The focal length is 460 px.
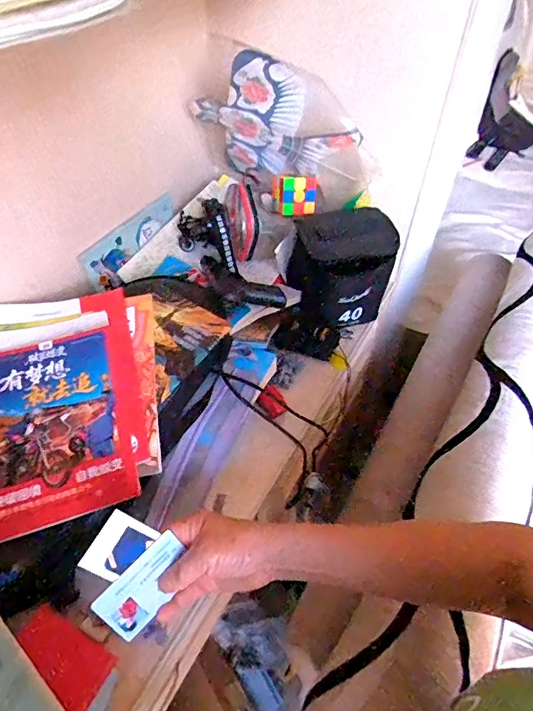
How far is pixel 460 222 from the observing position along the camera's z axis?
1722mm

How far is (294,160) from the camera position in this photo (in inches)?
29.77

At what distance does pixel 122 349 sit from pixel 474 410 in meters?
0.482

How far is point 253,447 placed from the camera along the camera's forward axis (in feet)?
2.067

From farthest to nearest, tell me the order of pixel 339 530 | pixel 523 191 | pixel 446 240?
pixel 523 191 → pixel 446 240 → pixel 339 530

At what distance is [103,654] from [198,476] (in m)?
0.205

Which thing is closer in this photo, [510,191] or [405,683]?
[405,683]

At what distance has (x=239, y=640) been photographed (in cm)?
108.1

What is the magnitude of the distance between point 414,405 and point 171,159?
577mm

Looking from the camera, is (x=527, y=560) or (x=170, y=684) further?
(x=170, y=684)

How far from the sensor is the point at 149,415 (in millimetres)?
541

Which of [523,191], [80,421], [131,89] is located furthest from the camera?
[523,191]

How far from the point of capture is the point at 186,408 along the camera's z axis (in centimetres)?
57.5

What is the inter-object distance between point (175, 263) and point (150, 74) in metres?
0.283

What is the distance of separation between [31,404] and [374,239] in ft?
1.724

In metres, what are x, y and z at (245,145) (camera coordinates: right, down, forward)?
(-0.035, -0.351, 0.765)

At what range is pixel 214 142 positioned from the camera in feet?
2.757

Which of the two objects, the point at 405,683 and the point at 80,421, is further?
the point at 80,421

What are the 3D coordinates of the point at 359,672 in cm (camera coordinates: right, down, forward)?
(9.1, 30.9, 44.6)

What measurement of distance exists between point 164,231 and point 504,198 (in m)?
1.792

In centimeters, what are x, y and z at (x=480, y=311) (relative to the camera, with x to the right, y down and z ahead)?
(41.1, -8.4, 87.9)

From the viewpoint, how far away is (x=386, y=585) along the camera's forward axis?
39.2 cm

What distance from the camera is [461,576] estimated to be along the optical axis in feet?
1.213
